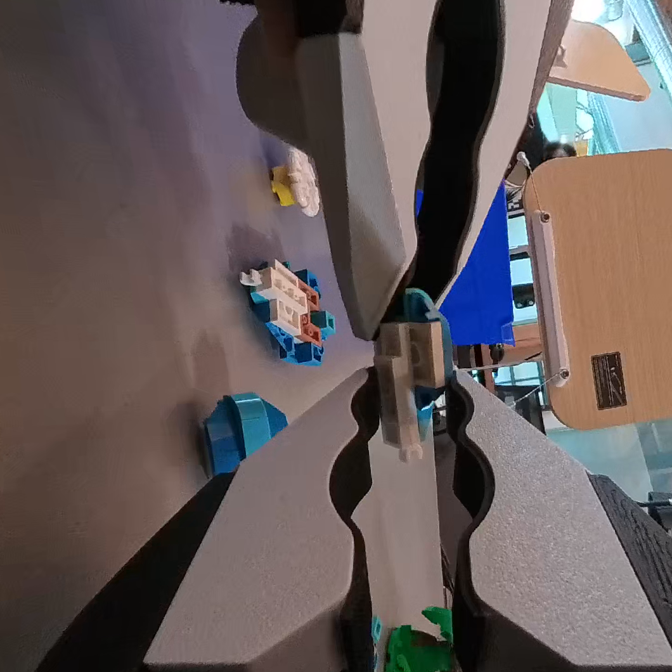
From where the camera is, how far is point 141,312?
138 millimetres

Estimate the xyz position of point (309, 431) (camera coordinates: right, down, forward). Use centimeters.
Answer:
(-0.4, 2.1, 10.7)

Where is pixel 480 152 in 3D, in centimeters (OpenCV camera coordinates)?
(3.6, -4.2, 12.7)

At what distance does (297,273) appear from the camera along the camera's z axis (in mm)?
223

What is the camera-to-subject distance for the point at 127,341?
0.131 metres

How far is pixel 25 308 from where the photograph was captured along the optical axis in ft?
0.351

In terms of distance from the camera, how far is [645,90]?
2.864ft

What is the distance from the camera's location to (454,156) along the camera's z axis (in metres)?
0.130

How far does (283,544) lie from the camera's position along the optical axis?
78 millimetres

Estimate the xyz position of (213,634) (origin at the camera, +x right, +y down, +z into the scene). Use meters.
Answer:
(-0.016, 0.040, 0.065)

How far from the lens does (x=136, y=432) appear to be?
0.413 feet

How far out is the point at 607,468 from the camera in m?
3.740
